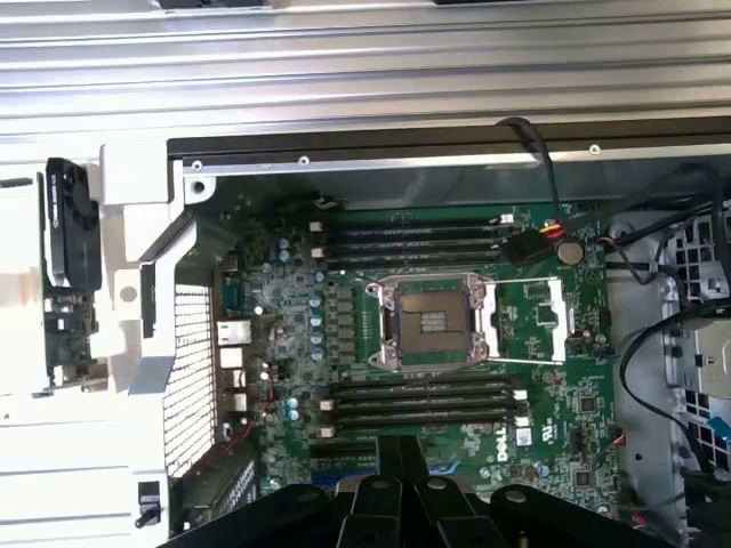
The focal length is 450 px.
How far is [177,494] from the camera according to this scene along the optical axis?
0.223m

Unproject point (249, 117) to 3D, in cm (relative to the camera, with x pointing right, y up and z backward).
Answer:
(-9.9, 14.0, -38.5)

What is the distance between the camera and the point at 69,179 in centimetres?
31.4

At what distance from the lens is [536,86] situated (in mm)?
383

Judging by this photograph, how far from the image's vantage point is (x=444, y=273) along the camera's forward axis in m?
0.362

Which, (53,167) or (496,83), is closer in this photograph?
(53,167)

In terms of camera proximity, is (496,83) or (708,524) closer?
(708,524)

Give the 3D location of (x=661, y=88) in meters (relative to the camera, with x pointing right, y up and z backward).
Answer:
(0.256, 0.164, -0.382)

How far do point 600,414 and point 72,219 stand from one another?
42.3cm

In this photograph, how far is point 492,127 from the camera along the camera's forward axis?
0.698ft

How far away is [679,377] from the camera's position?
35.8 centimetres

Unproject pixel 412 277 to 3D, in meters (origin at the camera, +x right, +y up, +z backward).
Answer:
(0.039, 0.001, -0.361)

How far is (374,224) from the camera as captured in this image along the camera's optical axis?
14.21 inches

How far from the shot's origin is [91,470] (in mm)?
372

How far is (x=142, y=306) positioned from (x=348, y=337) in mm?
167

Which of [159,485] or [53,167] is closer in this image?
[159,485]

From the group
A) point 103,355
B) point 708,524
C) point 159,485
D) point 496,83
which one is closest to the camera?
point 159,485

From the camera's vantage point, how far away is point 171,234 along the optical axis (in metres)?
0.221

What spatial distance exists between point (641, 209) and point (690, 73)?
0.129 m

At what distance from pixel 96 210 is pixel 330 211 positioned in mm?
184

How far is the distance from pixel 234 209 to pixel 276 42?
0.608 feet

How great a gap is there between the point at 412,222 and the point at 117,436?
304 millimetres

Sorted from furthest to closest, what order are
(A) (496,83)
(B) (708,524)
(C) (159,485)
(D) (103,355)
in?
(A) (496,83) > (D) (103,355) > (B) (708,524) > (C) (159,485)
